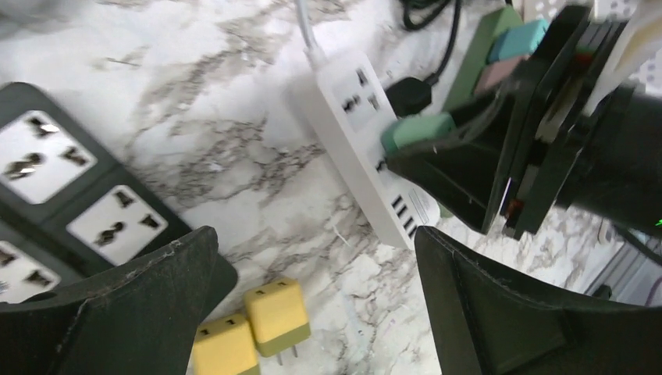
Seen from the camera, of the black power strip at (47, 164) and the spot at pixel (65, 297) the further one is the black power strip at (47, 164).
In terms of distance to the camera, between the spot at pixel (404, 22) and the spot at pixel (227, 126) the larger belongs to the spot at pixel (404, 22).
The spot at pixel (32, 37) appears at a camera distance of 19.3 centimetres.
